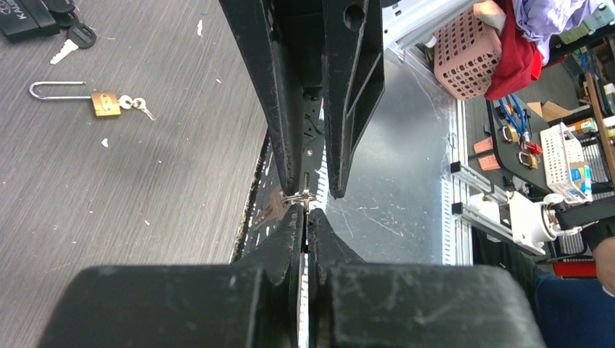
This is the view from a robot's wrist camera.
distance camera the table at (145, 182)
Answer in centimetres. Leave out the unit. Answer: 38.2
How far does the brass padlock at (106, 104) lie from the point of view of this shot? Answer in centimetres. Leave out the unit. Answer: 36.8
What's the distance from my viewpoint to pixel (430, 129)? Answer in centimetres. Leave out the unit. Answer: 79.8
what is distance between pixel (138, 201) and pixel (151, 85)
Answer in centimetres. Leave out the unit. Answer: 15.9
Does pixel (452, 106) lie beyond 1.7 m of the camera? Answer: No.
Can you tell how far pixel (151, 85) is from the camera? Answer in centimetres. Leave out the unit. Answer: 41.7
